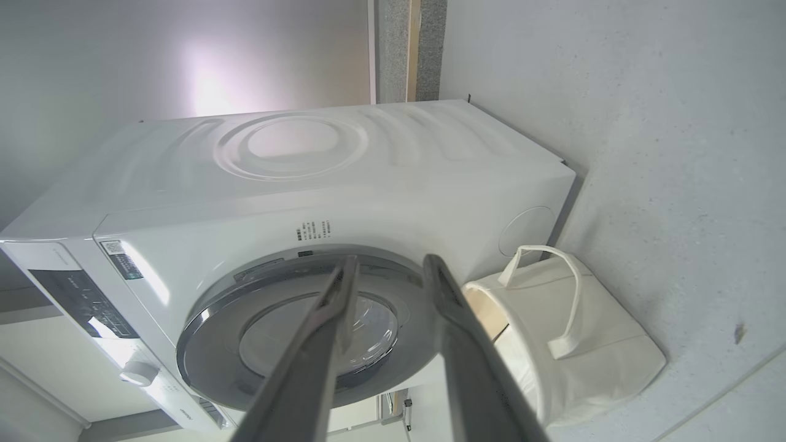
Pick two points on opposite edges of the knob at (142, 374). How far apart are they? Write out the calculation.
Actual span ≈ 5.5 cm
Endpoints: (123, 368), (153, 378)
Span in the image = √((153 − 123)² + (378 − 368)²) = 32 px
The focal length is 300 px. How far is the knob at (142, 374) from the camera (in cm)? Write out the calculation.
Depth = focal length × actual span ÷ span in the image = 300 × 5.5 ÷ 32 = 51.6 cm
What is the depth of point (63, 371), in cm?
146.1
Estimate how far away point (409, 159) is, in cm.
53.1
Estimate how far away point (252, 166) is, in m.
0.50
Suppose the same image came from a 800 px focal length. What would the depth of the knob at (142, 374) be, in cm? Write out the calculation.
Depth = focal length × actual span ÷ span in the image = 800 × 5.5 ÷ 32 = 137.5 cm
